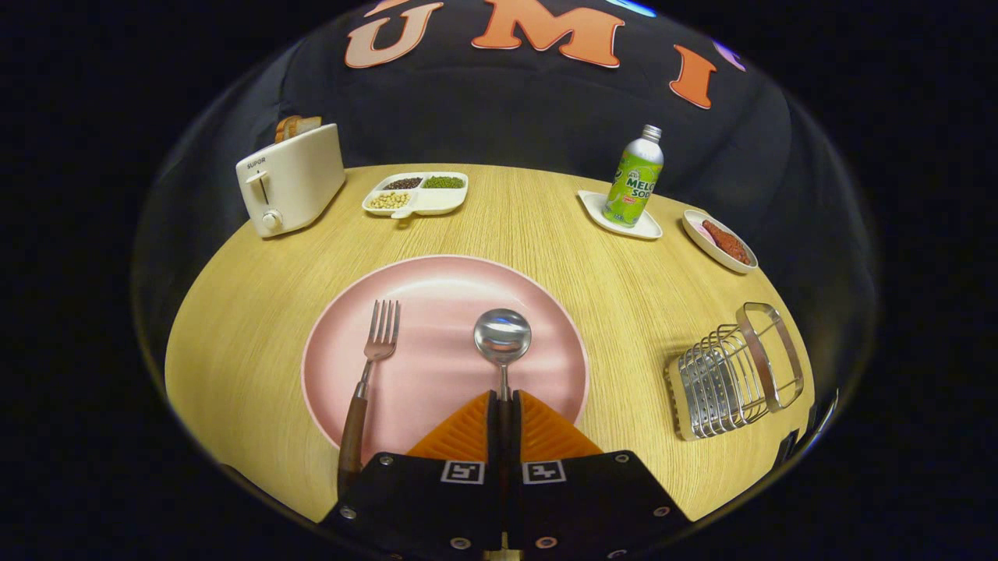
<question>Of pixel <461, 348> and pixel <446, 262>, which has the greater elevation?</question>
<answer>Pixel <446, 262>.</answer>
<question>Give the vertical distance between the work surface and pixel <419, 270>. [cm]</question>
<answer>2.0cm.</answer>
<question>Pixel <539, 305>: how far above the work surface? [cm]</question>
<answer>1.5cm.</answer>
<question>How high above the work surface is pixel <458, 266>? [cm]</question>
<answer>1.9cm.</answer>
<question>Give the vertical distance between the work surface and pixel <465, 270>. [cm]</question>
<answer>1.6cm.</answer>
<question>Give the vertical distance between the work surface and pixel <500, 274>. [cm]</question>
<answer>2.0cm.</answer>
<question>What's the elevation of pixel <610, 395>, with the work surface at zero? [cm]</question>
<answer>0.0cm.</answer>
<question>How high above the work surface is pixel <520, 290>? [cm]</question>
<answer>1.5cm.</answer>
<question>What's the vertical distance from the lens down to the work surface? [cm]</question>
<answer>17.8cm.</answer>
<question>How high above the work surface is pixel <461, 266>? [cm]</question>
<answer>1.9cm.</answer>
